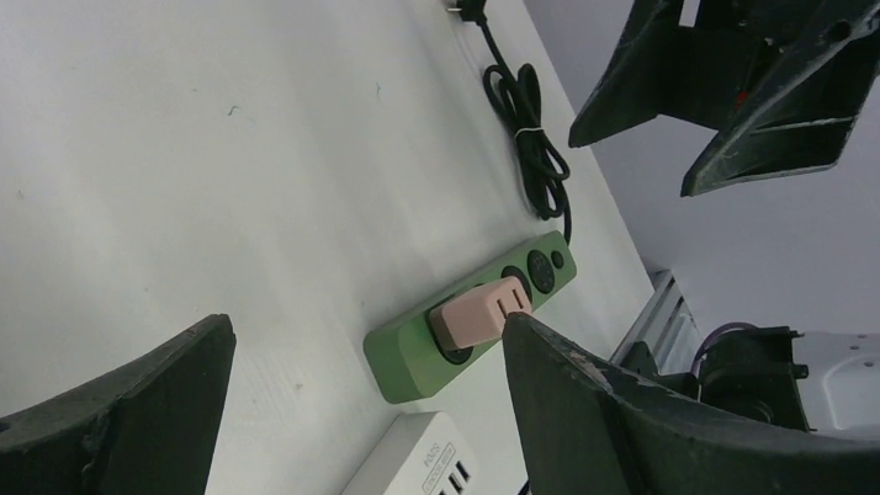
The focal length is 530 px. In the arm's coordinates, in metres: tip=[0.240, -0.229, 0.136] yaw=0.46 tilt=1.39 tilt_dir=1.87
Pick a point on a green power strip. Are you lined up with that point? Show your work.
Green power strip: at (414, 368)
Going straight down, the gripper lands at: (183, 393)
Offset right in the picture ≈ 0.119 m
Offset up in the picture ≈ 0.025 m
Picture right, in the arm's axes = (cos(yaw), sin(yaw)) = (cos(0.46), sin(0.46)) = (0.896, 0.444)
Picture up, in the arm's axes = (-sin(yaw), cos(yaw)) = (-0.444, 0.896)
Move = offset right × picture right + offset up × picture up = 0.119 × (0.896, 0.444) + 0.025 × (-0.444, 0.896) = (0.096, 0.075) m
New position = tip + move = (0.240, -0.229) + (0.096, 0.075) = (0.336, -0.154) m
Distance to move = √(0.096² + 0.075²) = 0.122 m
Lined up (within 0.02 m)? 0.122 ≥ 0.02, so no
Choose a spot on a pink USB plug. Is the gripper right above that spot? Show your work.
Pink USB plug: at (468, 319)
Going straight down, the gripper lands at: (183, 393)
Offset right in the picture ≈ 0.130 m
Offset up in the picture ≈ 0.047 m
Picture right, in the arm's axes = (cos(yaw), sin(yaw)) = (cos(0.46), sin(0.46)) = (0.896, 0.444)
Picture up, in the arm's axes = (-sin(yaw), cos(yaw)) = (-0.444, 0.896)
Move = offset right × picture right + offset up × picture up = 0.130 × (0.896, 0.444) + 0.047 × (-0.444, 0.896) = (0.096, 0.100) m
New position = tip + move = (0.240, -0.229) + (0.096, 0.100) = (0.336, -0.129) m
Distance to move = √(0.096² + 0.100²) = 0.139 m
Lined up (within 0.02 m)? 0.139 ≥ 0.02, so no
